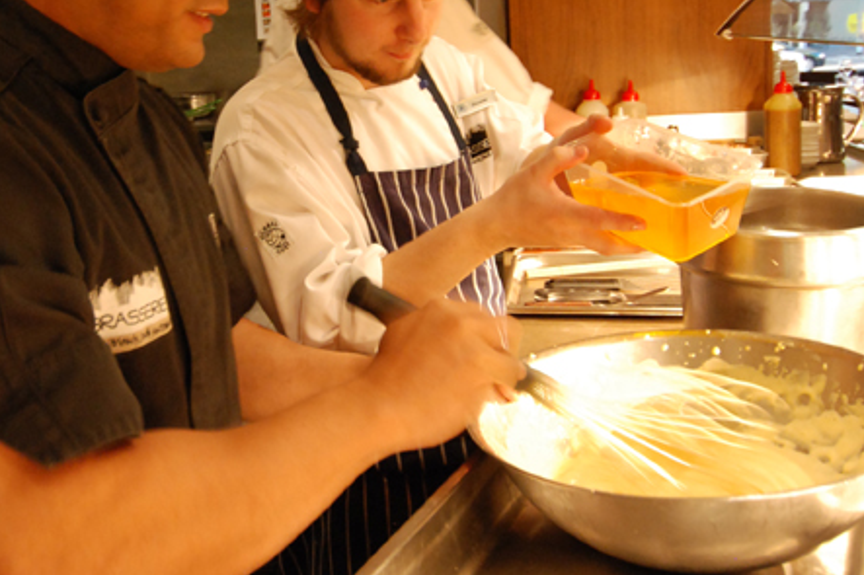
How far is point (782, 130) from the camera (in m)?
2.836
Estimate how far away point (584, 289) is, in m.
1.980
